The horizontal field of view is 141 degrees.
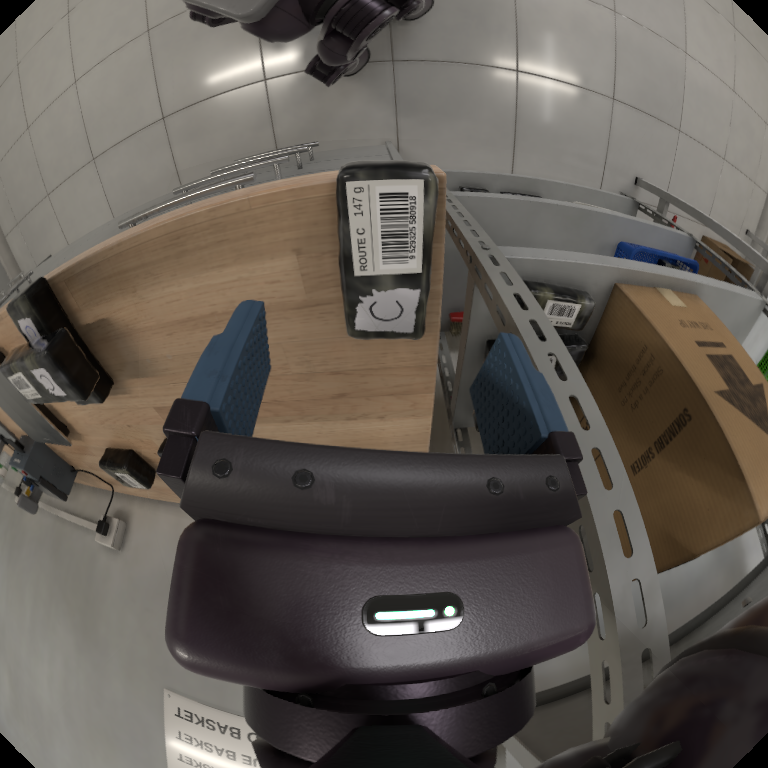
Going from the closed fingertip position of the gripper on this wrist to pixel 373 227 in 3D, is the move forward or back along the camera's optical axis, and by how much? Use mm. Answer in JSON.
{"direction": "forward", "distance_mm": 33}

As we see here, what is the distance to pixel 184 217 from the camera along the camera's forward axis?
6.94 inches

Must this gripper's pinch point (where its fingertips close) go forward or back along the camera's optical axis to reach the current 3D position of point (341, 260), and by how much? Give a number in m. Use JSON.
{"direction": "forward", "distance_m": 0.053}

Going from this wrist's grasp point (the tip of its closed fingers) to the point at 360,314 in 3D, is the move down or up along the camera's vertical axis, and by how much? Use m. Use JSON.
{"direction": "up", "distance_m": 0.033}

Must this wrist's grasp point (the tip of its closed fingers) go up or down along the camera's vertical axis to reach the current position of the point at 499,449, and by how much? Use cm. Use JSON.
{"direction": "down", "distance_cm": 4.0}

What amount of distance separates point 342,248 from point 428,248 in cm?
5.2

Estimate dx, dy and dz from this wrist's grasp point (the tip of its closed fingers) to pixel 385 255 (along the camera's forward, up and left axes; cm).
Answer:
(4.7, 6.3, -0.3)

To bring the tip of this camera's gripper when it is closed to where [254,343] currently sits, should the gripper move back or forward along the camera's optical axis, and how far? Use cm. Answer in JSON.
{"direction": "back", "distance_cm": 2.7}

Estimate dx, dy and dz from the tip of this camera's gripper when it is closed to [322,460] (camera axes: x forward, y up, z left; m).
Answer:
(-0.066, -0.031, 0.012)

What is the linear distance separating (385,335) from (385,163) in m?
0.120

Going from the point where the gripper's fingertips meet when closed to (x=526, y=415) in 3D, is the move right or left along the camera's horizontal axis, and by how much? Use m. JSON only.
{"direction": "right", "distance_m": 0.051}

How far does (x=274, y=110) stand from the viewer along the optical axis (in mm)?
689

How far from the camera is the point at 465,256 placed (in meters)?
0.418

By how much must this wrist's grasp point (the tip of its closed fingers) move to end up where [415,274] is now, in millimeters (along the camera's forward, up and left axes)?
(58, 54, -21)

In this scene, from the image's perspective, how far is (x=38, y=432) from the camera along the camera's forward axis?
36.6 centimetres

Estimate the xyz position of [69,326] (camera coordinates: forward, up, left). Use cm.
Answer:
(22.2, 6.5, 35.7)

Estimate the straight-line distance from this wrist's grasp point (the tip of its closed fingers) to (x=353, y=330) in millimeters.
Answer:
97

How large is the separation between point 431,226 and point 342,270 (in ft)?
0.203

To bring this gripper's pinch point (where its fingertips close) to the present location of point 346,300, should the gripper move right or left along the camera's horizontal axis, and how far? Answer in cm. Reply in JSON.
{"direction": "left", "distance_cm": 2.4}

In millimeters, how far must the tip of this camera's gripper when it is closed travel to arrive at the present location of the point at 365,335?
98
